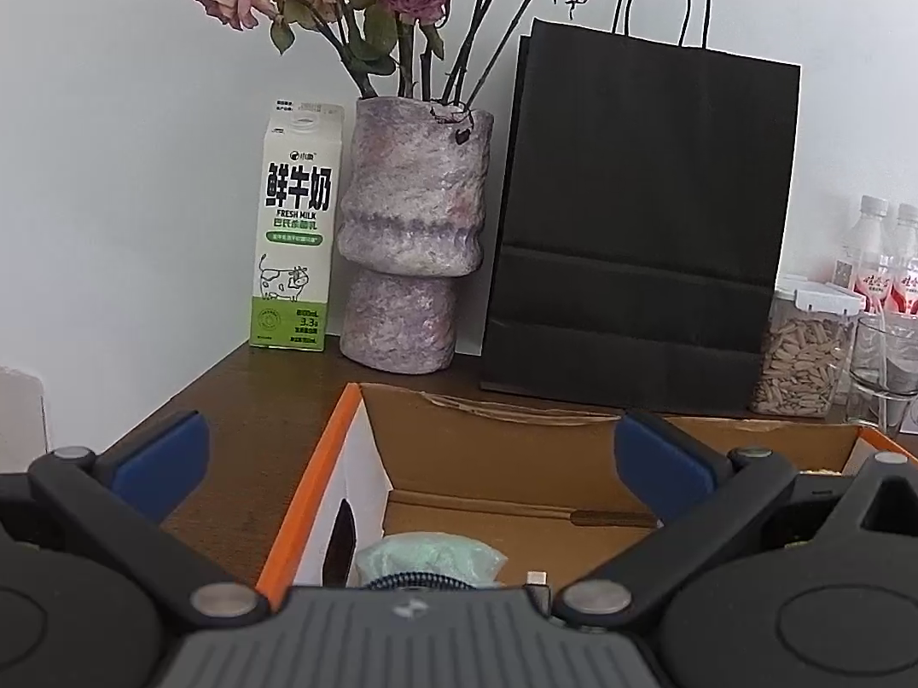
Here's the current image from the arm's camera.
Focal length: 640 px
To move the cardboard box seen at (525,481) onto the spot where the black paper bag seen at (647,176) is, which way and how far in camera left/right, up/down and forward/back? 5.4 inches to the right / 7.8 inches up / 6.9 inches forward.
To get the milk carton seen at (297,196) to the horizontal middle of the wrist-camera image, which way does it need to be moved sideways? Right.
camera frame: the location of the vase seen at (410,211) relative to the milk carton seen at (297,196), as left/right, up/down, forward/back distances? 4.1 inches to the right / 0.7 inches down / 1.6 inches back.
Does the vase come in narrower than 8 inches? Yes.
